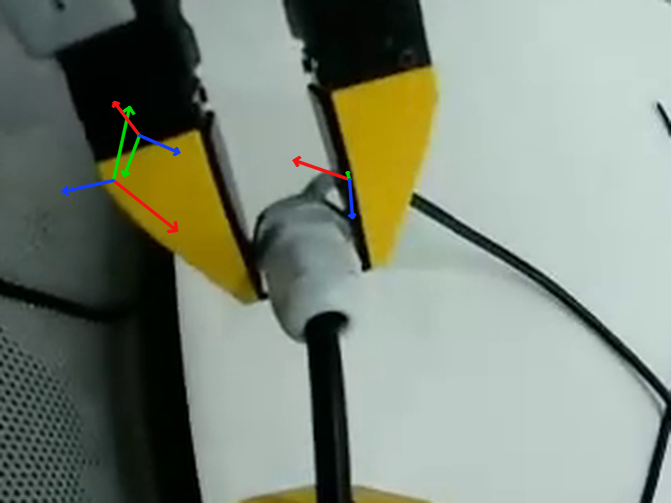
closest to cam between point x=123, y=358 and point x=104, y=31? Should be point x=104, y=31.
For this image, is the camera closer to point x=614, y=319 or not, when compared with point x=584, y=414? No
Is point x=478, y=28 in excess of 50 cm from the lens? No
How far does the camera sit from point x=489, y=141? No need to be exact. 29 cm from the camera.
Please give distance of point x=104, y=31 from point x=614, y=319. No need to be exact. 29 cm
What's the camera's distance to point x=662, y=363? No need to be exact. 25 cm from the camera.
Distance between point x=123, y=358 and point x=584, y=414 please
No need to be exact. About 23 cm apart.
